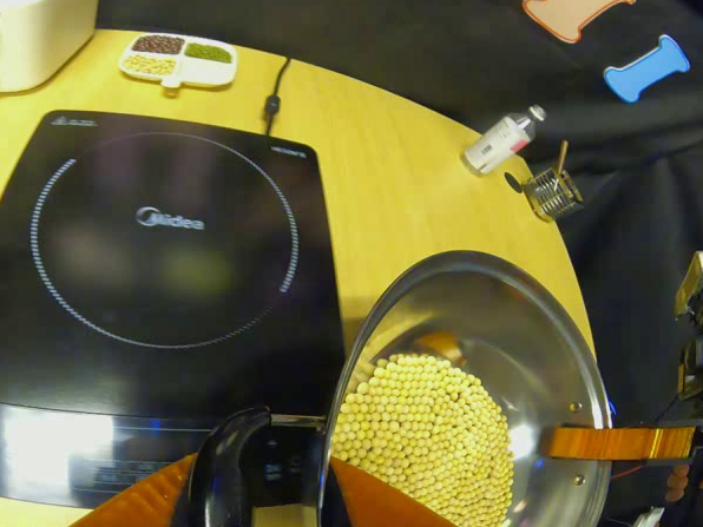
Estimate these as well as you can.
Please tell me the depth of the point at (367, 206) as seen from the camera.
442 millimeters.
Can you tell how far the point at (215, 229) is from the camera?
266 millimeters.
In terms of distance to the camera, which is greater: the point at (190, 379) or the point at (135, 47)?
The point at (135, 47).
